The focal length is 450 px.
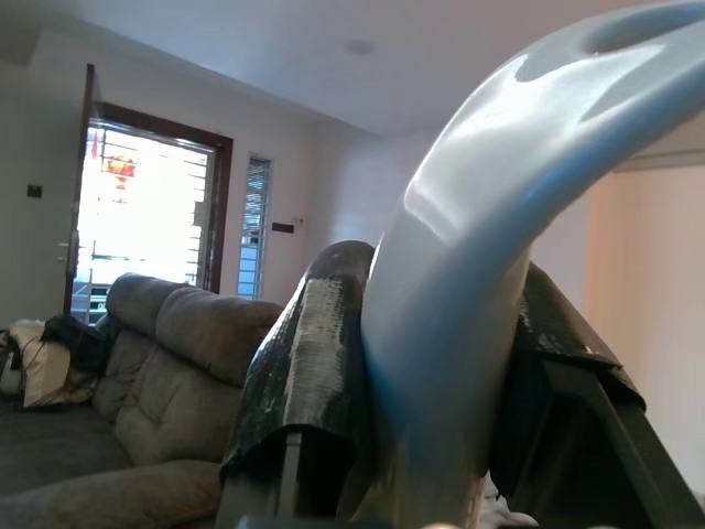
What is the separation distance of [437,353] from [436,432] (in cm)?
1.3

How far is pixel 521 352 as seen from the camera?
0.199 feet

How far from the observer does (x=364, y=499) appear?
0.198 ft

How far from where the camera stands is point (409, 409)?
60mm

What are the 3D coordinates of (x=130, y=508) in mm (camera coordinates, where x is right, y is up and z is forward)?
(-443, -501, 877)

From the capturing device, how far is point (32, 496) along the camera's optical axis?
2.908 feet

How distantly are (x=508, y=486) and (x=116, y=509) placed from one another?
105.1cm

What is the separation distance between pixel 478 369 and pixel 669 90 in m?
0.044

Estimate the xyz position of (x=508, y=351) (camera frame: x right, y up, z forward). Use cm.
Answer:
(2.1, -1.3, 6.0)

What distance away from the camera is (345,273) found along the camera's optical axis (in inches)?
2.70

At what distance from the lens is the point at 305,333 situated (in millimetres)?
61

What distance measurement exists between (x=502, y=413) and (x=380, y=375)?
0.066ft

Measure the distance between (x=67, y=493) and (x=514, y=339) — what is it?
113.2 centimetres

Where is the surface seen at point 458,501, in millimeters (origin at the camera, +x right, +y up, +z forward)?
(16, -38, 68)

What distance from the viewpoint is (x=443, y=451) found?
63mm

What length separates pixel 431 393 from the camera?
5.9 cm

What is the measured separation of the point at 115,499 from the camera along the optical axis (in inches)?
34.87
